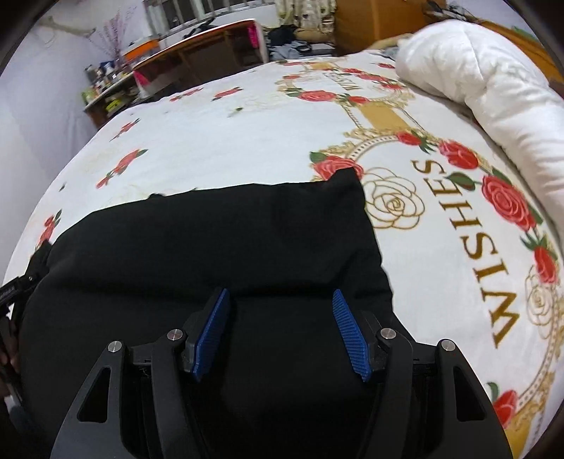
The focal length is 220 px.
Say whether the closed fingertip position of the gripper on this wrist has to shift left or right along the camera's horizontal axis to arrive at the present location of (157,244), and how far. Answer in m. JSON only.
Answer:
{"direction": "left", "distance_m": 0.081}

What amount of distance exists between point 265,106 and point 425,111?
1.246 ft

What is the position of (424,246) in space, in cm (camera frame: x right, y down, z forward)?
(14.2, 0.9, 18.0)

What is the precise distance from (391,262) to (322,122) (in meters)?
0.29

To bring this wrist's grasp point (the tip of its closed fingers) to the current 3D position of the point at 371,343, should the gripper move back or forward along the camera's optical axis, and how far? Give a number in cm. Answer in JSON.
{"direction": "back", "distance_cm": 6.3}

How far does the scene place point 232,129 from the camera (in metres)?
0.39

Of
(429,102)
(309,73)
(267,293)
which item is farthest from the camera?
(309,73)

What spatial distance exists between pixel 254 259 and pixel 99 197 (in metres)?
0.48

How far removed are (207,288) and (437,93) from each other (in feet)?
2.27

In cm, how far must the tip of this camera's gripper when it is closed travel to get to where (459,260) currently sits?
18.2

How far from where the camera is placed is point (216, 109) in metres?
0.50

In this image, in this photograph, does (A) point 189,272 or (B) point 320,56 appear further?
(B) point 320,56

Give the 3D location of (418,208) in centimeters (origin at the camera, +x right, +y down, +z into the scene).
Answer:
(15.7, -3.2, 21.0)

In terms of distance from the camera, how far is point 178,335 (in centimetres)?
6.9

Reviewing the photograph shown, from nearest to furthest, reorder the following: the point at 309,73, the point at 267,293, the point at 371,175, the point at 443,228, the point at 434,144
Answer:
the point at 267,293 → the point at 443,228 → the point at 371,175 → the point at 434,144 → the point at 309,73

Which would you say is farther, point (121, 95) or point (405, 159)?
point (121, 95)

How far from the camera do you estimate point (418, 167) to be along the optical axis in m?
0.25

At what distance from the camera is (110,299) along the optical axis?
0.393ft

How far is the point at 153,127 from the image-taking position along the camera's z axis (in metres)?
0.56

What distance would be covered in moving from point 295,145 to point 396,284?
9.79 inches

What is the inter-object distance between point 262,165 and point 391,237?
7.84 inches

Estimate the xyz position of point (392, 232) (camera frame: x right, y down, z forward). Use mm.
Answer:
(113, -4, 197)

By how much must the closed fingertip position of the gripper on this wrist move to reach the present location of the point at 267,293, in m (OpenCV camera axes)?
(-0.008, -0.004, -0.007)

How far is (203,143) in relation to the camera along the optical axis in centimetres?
37.8

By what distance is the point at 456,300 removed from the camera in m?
0.14

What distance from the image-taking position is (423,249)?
0.18 m

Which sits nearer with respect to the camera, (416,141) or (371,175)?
(371,175)
